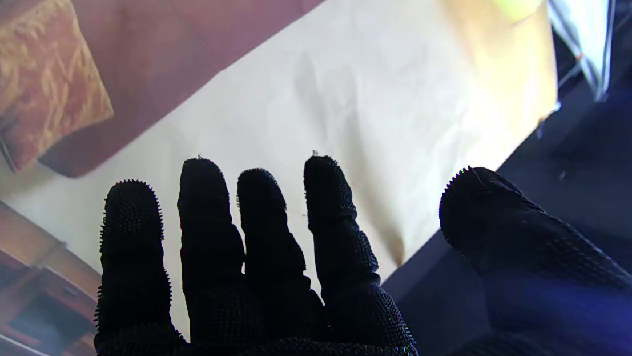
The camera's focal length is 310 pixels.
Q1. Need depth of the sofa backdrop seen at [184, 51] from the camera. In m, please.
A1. 0.692 m

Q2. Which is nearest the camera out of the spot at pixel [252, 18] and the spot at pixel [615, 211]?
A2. the spot at pixel [252, 18]

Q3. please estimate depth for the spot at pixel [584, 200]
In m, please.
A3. 2.133 m

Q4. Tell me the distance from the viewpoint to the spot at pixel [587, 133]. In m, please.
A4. 2.482 m

